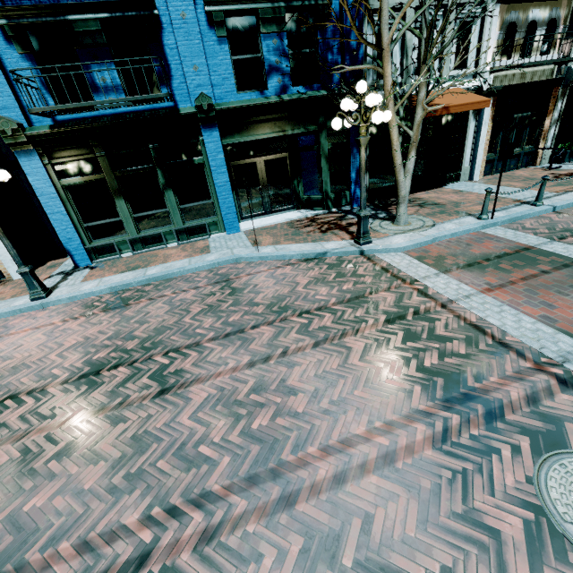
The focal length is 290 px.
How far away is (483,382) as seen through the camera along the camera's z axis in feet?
11.9

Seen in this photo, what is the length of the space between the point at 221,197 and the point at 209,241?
154 cm

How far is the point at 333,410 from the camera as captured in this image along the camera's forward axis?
3562 millimetres

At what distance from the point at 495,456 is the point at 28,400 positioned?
630 centimetres

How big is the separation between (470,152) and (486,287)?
981cm

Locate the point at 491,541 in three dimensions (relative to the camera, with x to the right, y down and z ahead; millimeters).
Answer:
(1656, 2052, 2309)

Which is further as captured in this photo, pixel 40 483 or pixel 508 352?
pixel 508 352

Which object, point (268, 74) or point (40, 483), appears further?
point (268, 74)

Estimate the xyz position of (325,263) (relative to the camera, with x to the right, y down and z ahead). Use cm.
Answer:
(100, -59, 739)

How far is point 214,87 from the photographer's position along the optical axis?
8.68m

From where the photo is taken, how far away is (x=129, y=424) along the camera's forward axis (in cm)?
379

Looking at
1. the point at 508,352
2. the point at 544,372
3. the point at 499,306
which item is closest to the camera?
the point at 544,372

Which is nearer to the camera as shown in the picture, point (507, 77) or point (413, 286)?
point (413, 286)

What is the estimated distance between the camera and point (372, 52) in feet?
31.7

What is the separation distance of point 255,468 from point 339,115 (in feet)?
35.0

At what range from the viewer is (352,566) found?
7.52ft

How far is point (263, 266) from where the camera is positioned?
778 centimetres

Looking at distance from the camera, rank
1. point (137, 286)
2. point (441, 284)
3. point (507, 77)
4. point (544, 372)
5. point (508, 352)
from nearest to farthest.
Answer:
point (544, 372), point (508, 352), point (441, 284), point (137, 286), point (507, 77)

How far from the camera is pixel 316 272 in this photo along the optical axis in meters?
7.00

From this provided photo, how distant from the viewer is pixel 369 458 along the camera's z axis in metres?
3.00

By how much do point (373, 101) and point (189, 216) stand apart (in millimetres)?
6778

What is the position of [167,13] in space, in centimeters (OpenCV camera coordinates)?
(-319, -734, 771)

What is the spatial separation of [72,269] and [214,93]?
7.16 metres
